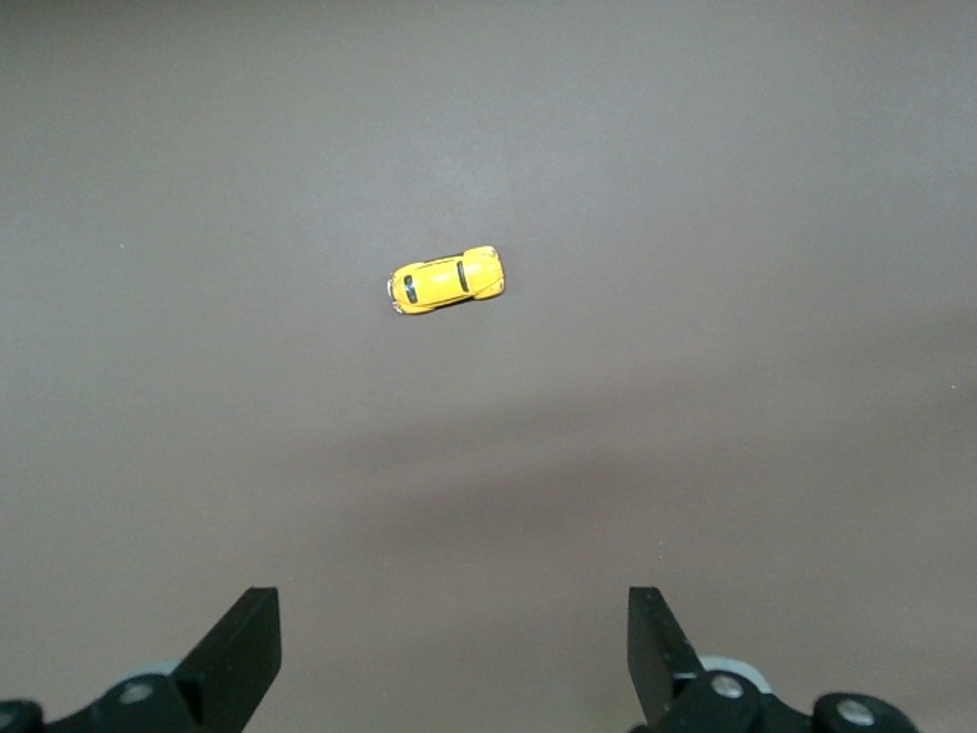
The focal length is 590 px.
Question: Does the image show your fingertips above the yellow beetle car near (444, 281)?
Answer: No.

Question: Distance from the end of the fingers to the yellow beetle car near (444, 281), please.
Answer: Close to 41.8 cm.

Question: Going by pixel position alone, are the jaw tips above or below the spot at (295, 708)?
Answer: In the picture, the jaw tips are above the spot at (295, 708).

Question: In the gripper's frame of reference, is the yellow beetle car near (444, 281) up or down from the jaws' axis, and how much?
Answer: Shift 11.3 cm up.

